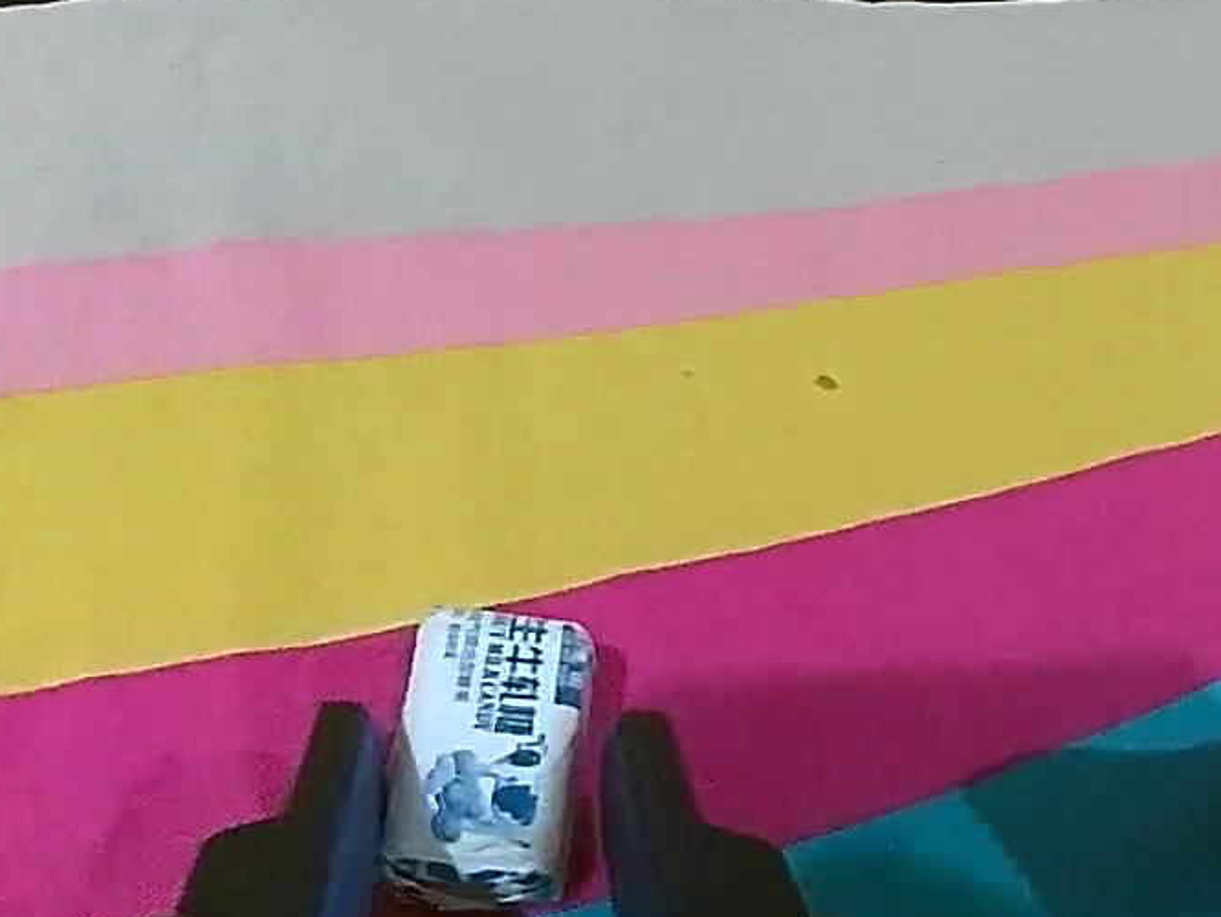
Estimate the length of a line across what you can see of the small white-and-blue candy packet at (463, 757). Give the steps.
Physical size ≈ 1.9 cm
Edges: (399, 749), (573, 773)
Size in pixels = √((573 - 399)² + (773 - 749)²) = 176 px
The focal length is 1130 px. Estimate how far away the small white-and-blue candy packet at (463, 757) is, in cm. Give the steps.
Depth = focal length · physical size / size in pixels = 1130 · 1.9 / 176 = 12.2 cm
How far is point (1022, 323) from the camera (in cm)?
18.5
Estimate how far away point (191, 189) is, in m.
0.174
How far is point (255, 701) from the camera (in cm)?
13.3
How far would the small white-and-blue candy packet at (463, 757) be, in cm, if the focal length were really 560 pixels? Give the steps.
Depth = focal length · physical size / size in pixels = 560 · 1.9 / 176 = 6.0 cm
